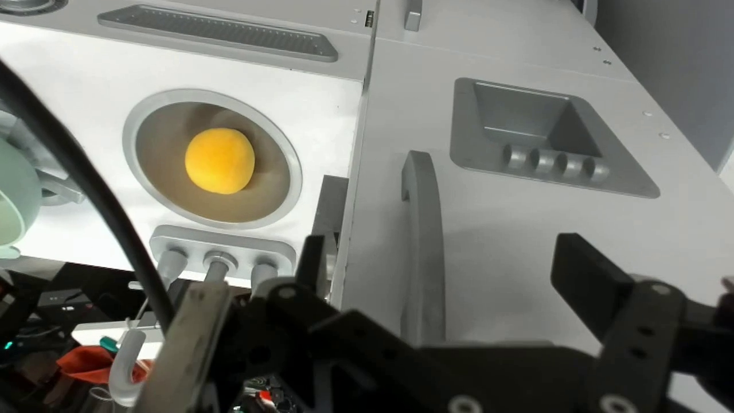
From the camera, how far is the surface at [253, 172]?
About 41.5 centimetres.

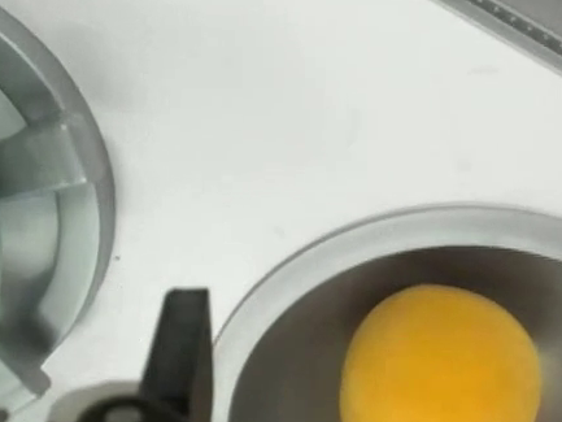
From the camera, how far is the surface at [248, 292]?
About 27.6 centimetres.

